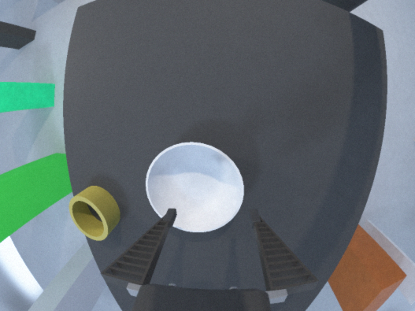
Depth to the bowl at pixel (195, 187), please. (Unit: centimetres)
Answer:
approximately 27.5 cm
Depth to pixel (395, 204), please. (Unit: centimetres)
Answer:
approximately 117.3 cm
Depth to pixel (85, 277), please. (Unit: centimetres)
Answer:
approximately 106.1 cm
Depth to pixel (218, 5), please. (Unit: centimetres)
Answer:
approximately 20.7 cm
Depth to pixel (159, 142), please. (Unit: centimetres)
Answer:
approximately 26.6 cm
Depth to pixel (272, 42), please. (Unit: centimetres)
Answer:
approximately 21.7 cm
